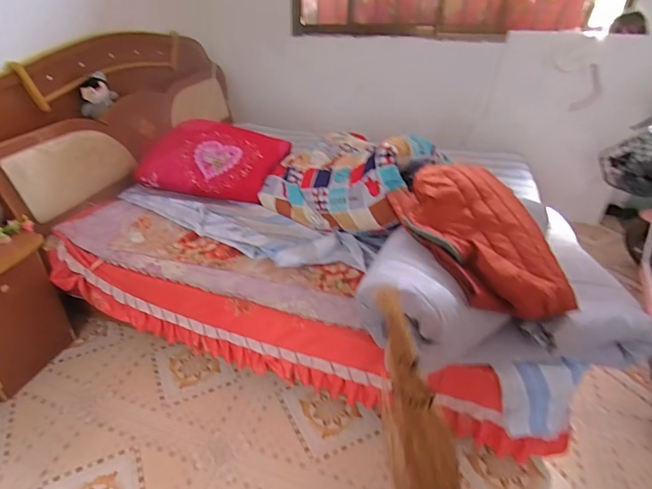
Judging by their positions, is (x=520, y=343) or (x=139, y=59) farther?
(x=139, y=59)

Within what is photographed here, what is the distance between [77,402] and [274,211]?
1.065 m

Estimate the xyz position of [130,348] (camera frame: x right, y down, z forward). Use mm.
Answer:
(-850, 453, 1647)

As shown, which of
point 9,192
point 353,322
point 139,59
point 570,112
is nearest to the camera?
point 353,322

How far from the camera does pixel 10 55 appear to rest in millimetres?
1610

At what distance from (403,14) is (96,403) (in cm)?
259.0

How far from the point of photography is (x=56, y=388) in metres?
1.451

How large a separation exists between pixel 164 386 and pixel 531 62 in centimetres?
244.6

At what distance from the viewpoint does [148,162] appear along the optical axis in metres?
1.887

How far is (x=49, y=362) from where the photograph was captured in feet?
4.993

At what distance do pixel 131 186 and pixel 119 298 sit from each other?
2.234 feet

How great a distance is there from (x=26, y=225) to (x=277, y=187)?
98.2cm

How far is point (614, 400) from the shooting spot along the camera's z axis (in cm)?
160.6

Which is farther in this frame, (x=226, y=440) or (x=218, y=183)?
(x=218, y=183)

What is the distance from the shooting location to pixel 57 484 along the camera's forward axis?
46.07 inches

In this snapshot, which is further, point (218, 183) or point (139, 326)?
point (218, 183)

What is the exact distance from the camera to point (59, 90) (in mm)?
1676

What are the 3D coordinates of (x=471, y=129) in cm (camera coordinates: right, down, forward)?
(88.2, -70.9, 257.2)

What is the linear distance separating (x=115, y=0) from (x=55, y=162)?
0.990 meters

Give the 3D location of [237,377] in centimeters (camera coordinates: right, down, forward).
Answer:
(-35.4, 52.5, 154.2)

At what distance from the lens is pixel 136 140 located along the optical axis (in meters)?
2.213

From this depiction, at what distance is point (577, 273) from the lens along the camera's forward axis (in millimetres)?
1207

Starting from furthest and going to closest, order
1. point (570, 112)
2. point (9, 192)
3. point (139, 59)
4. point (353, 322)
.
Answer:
point (570, 112) > point (139, 59) > point (9, 192) > point (353, 322)
